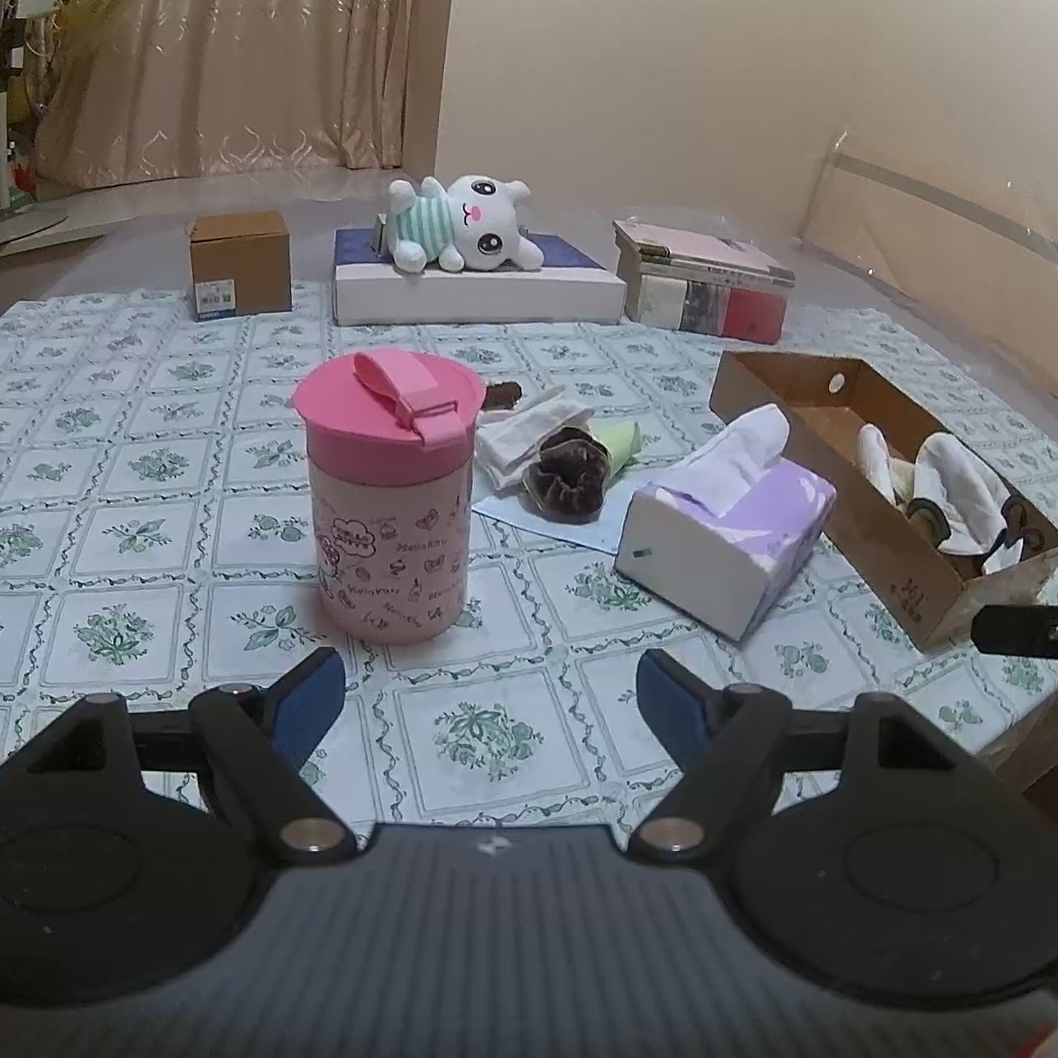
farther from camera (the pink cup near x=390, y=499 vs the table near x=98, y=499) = The table.
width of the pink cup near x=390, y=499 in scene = 8 cm.
